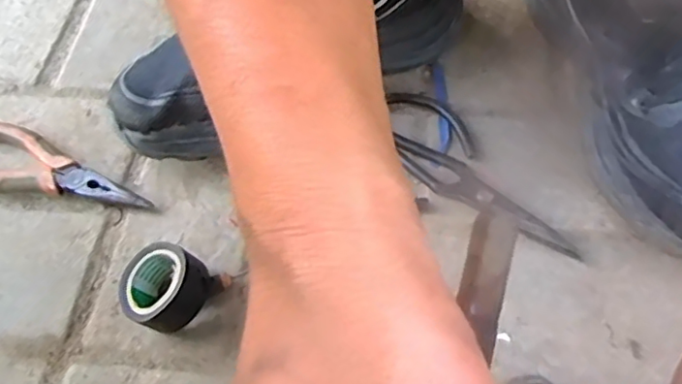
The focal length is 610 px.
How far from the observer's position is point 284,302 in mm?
138

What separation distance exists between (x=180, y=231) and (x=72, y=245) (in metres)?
0.072

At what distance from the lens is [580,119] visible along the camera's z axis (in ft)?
1.371

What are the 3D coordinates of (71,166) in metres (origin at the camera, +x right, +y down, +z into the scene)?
(-0.187, -0.018, 0.419)

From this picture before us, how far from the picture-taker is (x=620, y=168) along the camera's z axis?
1.220 feet

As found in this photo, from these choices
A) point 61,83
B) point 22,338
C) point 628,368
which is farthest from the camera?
point 61,83

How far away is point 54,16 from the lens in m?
0.527

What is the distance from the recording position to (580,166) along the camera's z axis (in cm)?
40.3

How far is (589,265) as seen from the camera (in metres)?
0.367

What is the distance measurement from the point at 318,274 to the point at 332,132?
3.3 cm

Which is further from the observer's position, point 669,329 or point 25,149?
point 25,149

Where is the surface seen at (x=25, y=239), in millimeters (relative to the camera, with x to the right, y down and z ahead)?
(-211, 31, 406)

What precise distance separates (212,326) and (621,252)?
0.255 m

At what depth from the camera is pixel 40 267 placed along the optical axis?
39.4 cm

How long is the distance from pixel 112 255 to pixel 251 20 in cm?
29.1

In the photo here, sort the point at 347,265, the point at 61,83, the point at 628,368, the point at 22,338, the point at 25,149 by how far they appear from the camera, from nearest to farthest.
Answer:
the point at 347,265, the point at 628,368, the point at 22,338, the point at 25,149, the point at 61,83

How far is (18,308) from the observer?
1.241 feet

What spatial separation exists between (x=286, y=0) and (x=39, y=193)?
339mm

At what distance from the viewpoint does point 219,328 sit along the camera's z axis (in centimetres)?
36.3

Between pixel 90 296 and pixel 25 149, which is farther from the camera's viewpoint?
pixel 25 149

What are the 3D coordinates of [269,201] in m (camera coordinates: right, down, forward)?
(-0.017, 0.002, 0.144)

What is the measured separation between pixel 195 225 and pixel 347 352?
0.961ft

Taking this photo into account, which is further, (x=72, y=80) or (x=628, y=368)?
(x=72, y=80)
